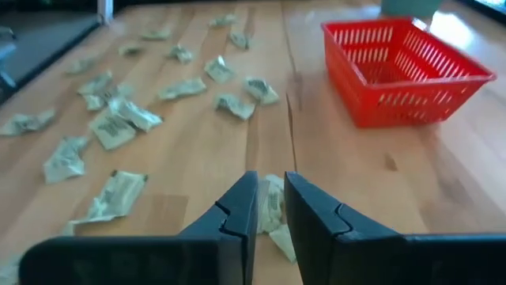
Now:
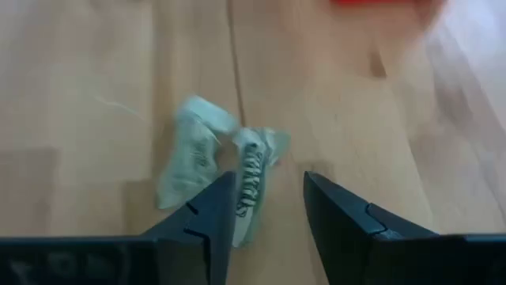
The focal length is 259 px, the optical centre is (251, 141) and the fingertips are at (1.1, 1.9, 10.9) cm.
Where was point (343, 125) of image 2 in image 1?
[367, 197]
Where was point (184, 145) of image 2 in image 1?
[265, 196]
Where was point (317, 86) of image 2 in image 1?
[348, 174]
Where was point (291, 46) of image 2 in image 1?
[330, 150]
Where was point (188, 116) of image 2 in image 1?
[267, 181]
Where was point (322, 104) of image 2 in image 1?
[352, 184]
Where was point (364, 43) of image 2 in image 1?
[379, 150]
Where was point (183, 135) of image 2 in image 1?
[263, 190]
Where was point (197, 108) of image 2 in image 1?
[271, 178]
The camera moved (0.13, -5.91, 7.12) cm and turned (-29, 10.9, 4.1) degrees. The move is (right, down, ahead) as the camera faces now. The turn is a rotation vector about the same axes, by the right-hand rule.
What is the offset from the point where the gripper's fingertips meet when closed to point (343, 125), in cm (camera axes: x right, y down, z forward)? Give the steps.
In image 1: (367, 197)
Lens distortion: small
Corrected for the turn = (367, 197) rotated by (29, -10.9, -4.1) degrees = (312, 57)
Parallax in y = 57 - 125 = -68 px
Pixels from centre = 57 - 141 = -84 px
Depth = (focal length * move down - pixels from centre * move ahead) / parallax = (259 * (-5.91) - (-84) * 7.12) / (-68) = (-1530.69 - (-598.08)) / (-68) = -932.61 / (-68) = 13.7 cm
Right of the camera = (x - centre x) * depth / focal length = (343 - 251) * 13.7 / 259 = 4.9 cm
Down from the camera = (y - centre y) * depth / focal length = (125 - 141) * 13.7 / 259 = -0.8 cm
From the fingertips = (right, down, depth) - fingertips = (4.9, -0.8, 13.7) - (1.1, 1.9, 10.9) = (3.8, -2.7, 2.8) cm
Between the fingers? no
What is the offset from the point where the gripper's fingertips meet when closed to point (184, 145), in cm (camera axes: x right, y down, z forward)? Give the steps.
In image 1: (265, 196)
Lens distortion: small
Corrected for the turn = (265, 196) rotated by (29, -10.9, -4.1) degrees = (213, 62)
Parallax in y = 62 - 145 = -83 px
Pixels from centre = 62 - 141 = -79 px
Depth = (focal length * move down - pixels from centre * move ahead) / parallax = (259 * (-5.91) - (-79) * 7.12) / (-83) = (-1530.69 - (-562.48)) / (-83) = -968.21 / (-83) = 11.7 cm
Right of the camera = (x - centre x) * depth / focal length = (184 - 251) * 11.7 / 259 = -3.0 cm
Down from the camera = (y - centre y) * depth / focal length = (145 - 141) * 11.7 / 259 = 0.2 cm
From the fingertips = (right, down, depth) - fingertips = (-3.0, 0.2, 11.7) - (1.1, 1.9, 10.9) = (-4.1, -1.7, 0.8) cm
Between the fingers? maybe
